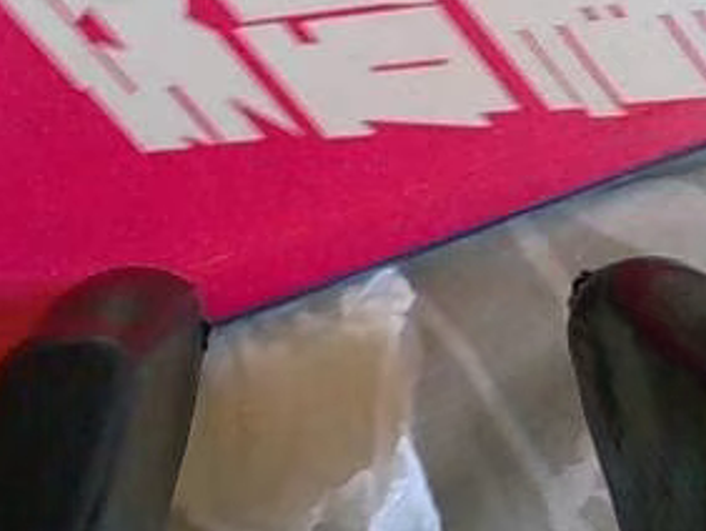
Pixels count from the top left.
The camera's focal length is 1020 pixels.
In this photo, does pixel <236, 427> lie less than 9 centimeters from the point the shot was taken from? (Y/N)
N

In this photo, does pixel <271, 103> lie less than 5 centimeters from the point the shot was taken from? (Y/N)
N

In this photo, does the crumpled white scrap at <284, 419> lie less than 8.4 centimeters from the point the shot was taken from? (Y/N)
N

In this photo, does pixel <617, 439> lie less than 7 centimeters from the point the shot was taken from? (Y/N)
N

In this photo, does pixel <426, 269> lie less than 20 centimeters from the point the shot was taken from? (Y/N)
Y

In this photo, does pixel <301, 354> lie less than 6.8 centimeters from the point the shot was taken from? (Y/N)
N

